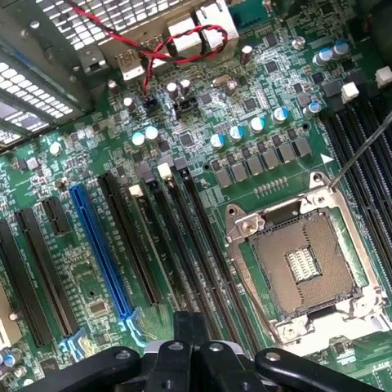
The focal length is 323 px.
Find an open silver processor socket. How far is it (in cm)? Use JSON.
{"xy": [301, 265], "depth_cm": 20.2}
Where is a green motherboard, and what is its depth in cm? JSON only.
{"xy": [212, 123], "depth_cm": 20.7}
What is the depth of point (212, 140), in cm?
19.9
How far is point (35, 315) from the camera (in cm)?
21.4
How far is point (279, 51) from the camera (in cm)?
20.2
